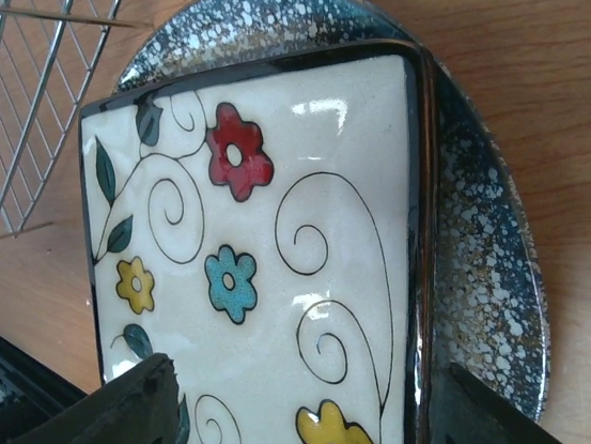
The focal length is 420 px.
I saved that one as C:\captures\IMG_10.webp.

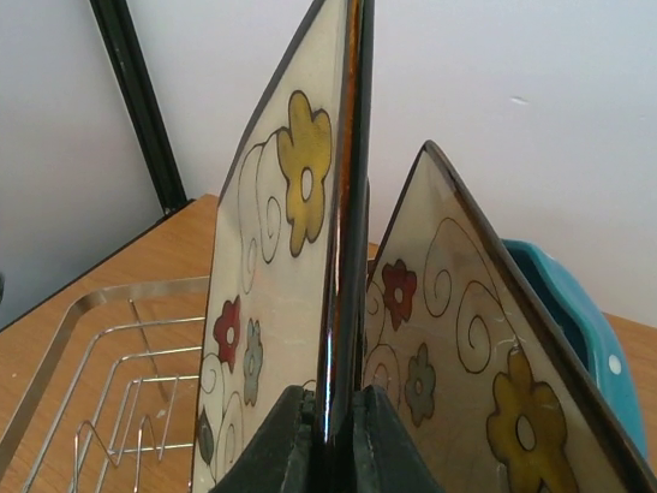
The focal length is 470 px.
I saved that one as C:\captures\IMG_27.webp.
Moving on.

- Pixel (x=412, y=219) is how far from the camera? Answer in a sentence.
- It's roughly 255 mm from the lens.
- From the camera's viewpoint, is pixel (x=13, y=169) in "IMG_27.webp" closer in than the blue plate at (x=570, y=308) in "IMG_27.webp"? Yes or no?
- No.
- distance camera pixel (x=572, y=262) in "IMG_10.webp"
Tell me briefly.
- Roughly 130 mm.
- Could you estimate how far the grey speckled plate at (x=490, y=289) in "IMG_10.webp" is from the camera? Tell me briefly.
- 134 mm or so.
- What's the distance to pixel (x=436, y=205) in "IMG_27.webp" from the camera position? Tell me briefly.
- 226 mm from the camera.
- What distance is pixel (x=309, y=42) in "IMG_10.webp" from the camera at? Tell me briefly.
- Around 162 mm.
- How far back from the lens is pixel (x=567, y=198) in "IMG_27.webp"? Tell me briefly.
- About 393 mm.
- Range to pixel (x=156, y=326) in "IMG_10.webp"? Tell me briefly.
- Looks like 235 mm.
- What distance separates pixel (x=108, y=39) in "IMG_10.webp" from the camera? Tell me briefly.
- Around 286 mm.
